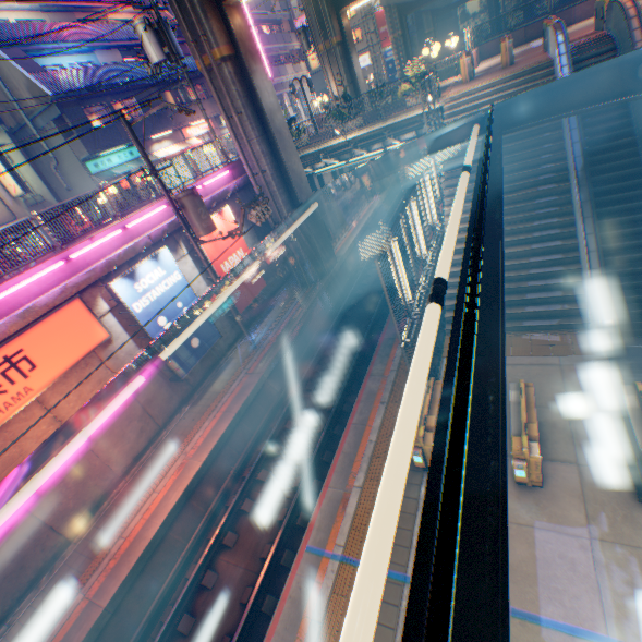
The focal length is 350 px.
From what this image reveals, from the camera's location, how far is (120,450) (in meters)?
11.8

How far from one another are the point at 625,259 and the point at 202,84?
34335 millimetres

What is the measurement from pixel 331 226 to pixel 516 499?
20.4m

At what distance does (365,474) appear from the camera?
8.99m

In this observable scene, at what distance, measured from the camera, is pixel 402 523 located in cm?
773

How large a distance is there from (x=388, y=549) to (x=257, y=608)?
32.5 ft

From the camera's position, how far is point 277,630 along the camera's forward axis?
695cm

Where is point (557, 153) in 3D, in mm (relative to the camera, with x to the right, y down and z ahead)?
(8111, -5773, 11981)

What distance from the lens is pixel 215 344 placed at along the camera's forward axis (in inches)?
620

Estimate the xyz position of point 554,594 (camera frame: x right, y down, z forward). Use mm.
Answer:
(3923, 4603, 5964)

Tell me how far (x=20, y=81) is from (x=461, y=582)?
2900cm

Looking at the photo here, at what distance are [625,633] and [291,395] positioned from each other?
1091 cm

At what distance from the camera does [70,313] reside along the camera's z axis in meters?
10.6

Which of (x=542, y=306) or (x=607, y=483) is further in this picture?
(x=542, y=306)

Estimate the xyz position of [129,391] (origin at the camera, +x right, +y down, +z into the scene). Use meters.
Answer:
(-1.81, 0.67, 3.29)

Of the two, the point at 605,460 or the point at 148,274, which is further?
the point at 148,274

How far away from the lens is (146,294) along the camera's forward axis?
12241 mm

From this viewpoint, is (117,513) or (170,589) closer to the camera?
(170,589)

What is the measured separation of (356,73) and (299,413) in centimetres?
2517

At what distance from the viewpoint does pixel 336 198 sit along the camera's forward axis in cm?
674

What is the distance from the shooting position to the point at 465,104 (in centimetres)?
1460

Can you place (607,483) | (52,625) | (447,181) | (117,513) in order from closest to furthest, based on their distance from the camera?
1. (607,483)
2. (52,625)
3. (117,513)
4. (447,181)

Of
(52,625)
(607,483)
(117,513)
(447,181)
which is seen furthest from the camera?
(447,181)
